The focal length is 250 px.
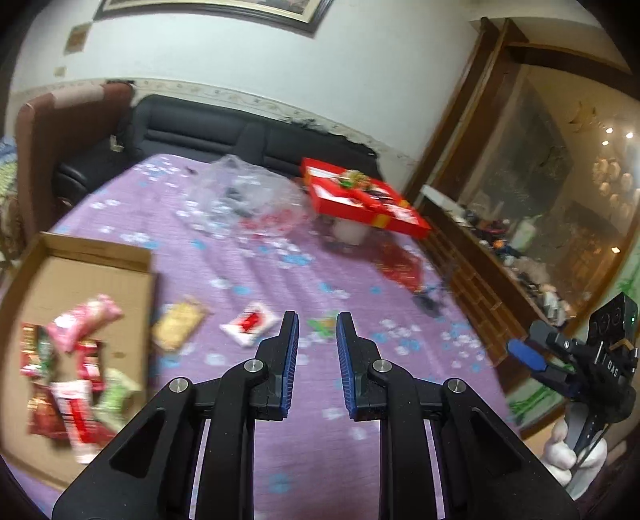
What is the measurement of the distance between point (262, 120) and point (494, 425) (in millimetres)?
1665

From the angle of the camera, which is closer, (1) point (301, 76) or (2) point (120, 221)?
(2) point (120, 221)

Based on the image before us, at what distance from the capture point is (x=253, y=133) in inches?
52.15

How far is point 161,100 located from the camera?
1101mm

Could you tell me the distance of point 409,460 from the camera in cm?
4.1

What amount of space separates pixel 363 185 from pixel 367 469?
53.7cm

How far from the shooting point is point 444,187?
1.45 metres

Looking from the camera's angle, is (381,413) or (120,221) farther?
(120,221)

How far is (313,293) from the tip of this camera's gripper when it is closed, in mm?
265

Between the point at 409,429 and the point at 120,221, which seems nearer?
the point at 409,429

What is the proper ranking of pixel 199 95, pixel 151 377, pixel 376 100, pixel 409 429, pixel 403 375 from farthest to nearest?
pixel 376 100 > pixel 199 95 > pixel 151 377 > pixel 403 375 > pixel 409 429

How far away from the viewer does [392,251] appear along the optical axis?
0.63 metres

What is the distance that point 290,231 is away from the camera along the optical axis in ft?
1.65

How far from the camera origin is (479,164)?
132.4 cm

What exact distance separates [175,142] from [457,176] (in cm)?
183.0

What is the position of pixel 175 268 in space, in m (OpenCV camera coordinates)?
(-0.205, 0.010, 0.318)

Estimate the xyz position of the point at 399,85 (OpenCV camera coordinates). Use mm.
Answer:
(612, -1312, 1424)

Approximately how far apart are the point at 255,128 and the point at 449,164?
49.27 inches

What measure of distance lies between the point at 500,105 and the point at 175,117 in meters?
2.12

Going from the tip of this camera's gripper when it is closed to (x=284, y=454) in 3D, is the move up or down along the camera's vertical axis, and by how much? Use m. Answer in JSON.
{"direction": "down", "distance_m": 0.155}

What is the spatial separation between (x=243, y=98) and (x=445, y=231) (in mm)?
1547

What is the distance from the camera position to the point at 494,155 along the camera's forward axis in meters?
1.20

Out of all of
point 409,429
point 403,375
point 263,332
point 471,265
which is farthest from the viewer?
point 471,265

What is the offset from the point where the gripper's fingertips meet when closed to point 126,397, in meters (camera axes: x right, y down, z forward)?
(-0.170, 0.086, 0.015)

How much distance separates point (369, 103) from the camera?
1514 millimetres

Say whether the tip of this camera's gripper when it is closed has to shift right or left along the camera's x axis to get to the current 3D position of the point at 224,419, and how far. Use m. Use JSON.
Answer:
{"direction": "left", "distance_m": 0.024}

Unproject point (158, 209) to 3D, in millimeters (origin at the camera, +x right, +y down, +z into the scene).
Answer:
(-306, -102, 399)
